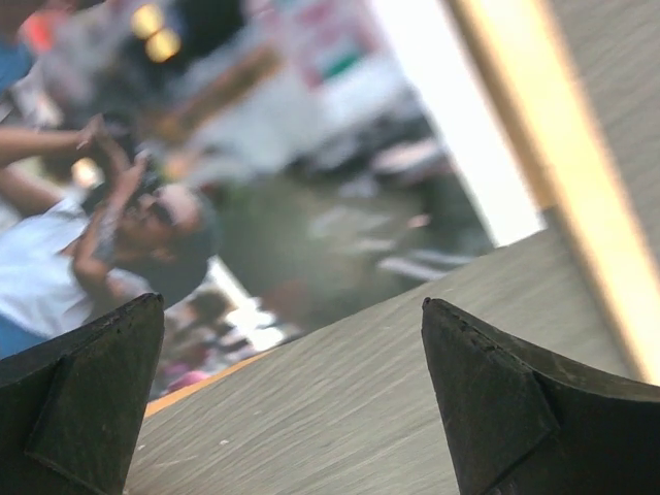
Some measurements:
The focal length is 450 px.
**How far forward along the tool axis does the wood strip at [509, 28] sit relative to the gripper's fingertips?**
6.1 cm

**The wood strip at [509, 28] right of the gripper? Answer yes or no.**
yes

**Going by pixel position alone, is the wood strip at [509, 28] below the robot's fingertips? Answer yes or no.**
no

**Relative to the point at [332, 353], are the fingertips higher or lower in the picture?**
higher

